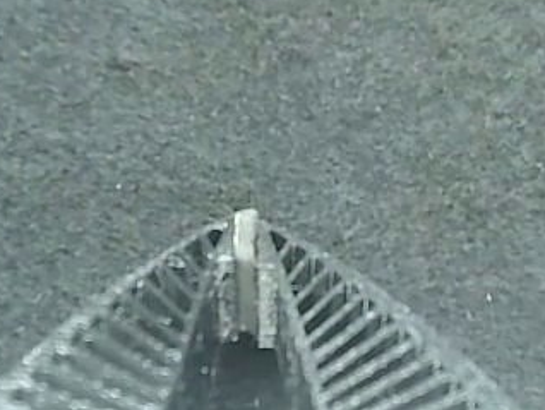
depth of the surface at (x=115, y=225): 151 mm
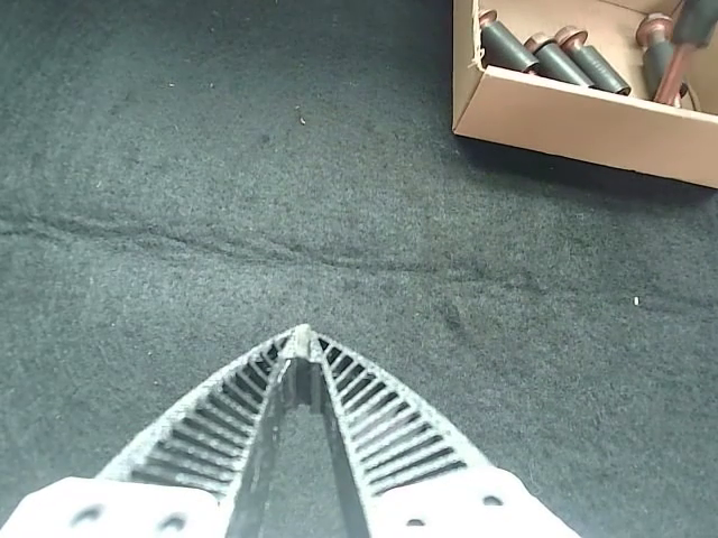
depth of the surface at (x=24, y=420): 154 mm
